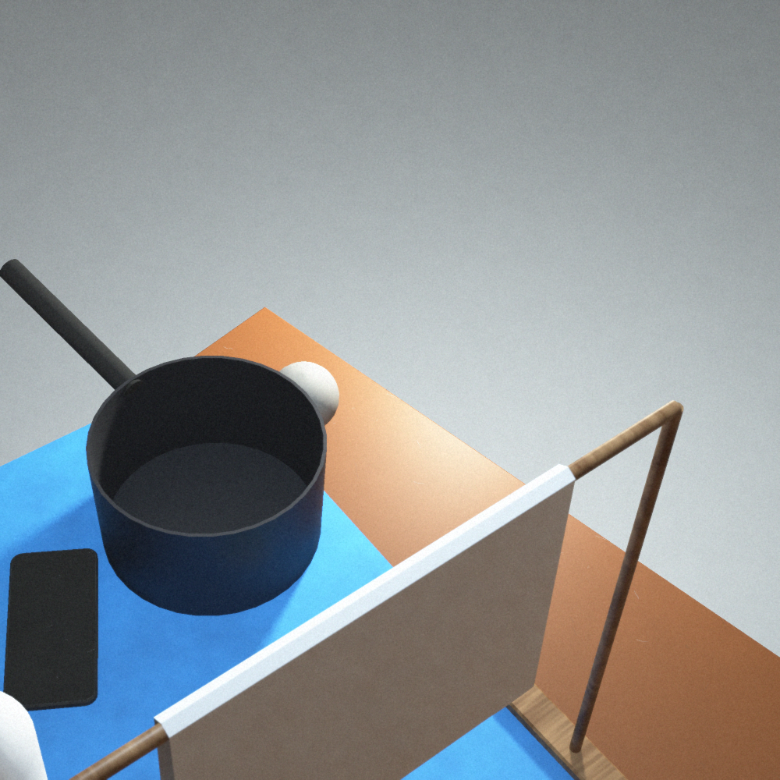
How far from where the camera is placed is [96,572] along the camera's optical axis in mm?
1231

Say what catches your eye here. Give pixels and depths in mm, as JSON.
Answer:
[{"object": "phone", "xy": [52, 629], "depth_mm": 1188}]

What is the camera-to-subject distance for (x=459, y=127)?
274.1 centimetres

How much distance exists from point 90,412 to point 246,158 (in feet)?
2.191

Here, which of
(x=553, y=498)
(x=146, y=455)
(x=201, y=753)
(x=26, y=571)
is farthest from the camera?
(x=146, y=455)

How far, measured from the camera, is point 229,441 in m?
1.340

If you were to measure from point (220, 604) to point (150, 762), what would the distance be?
0.146 m

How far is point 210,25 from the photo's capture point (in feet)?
9.619

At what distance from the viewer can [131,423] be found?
50.04 inches

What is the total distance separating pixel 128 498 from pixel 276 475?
0.136 m

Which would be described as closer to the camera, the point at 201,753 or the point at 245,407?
the point at 201,753

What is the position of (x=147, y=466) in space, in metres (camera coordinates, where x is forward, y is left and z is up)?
(1.318, 0.223, -0.071)

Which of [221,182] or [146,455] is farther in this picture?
[221,182]

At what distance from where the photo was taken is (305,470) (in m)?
1.301

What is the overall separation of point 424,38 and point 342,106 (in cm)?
29.5

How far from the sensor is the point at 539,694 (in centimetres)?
116.7

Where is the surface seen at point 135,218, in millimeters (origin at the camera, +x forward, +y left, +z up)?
(2510, 446, 300)

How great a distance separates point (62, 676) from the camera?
1.159m
